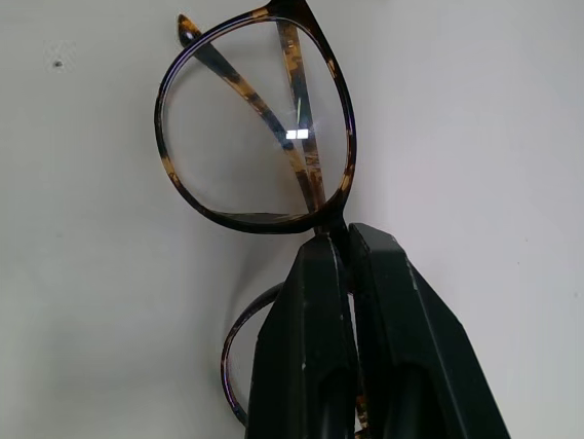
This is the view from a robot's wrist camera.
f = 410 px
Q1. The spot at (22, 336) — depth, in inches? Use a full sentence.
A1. The camera sees the spot at (22, 336) at a depth of 3.5 inches.

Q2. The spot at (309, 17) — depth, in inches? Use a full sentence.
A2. The camera sees the spot at (309, 17) at a depth of 4.3 inches.

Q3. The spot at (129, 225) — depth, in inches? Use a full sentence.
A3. The camera sees the spot at (129, 225) at a depth of 3.9 inches.

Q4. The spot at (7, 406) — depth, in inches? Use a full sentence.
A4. The camera sees the spot at (7, 406) at a depth of 3.4 inches.

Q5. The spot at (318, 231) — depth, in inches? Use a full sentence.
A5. The camera sees the spot at (318, 231) at a depth of 4.1 inches.

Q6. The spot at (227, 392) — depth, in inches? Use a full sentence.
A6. The camera sees the spot at (227, 392) at a depth of 4.3 inches.

